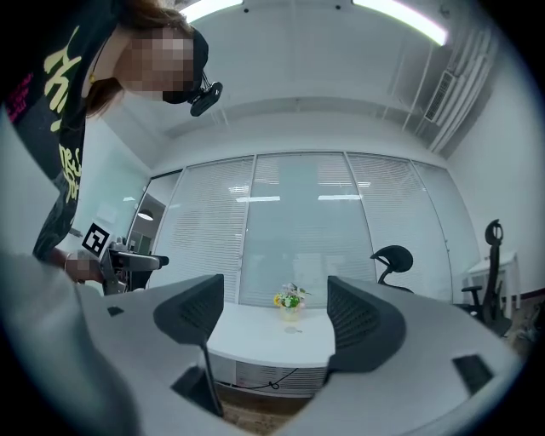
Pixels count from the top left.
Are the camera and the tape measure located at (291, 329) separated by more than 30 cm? yes
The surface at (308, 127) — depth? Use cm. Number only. 163.8
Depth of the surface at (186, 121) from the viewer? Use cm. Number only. 193.6
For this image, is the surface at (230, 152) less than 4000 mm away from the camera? yes
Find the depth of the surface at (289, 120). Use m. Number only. 1.798
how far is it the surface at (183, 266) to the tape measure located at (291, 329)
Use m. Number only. 1.090
